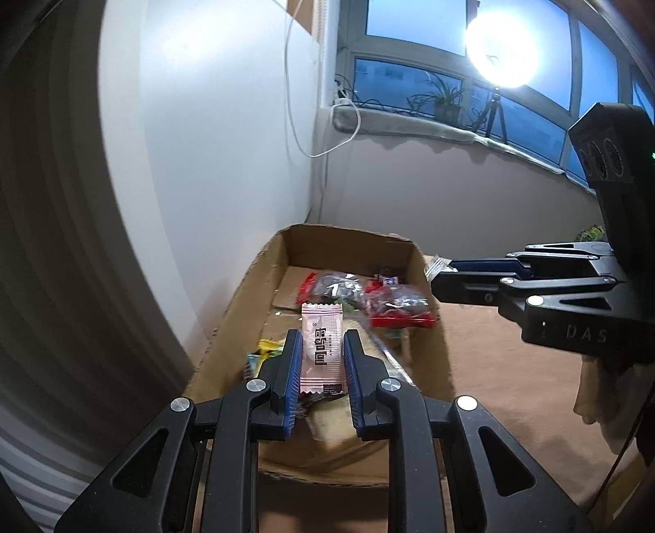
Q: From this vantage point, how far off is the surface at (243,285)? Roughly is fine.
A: Approximately 22 cm
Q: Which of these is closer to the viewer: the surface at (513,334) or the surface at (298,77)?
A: The surface at (513,334)
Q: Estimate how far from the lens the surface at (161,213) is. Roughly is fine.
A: Approximately 15 cm
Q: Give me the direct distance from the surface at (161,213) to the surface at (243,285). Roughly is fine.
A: Approximately 10 cm
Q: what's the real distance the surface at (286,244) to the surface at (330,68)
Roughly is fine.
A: Approximately 73 cm
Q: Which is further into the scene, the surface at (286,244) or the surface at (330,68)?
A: The surface at (330,68)
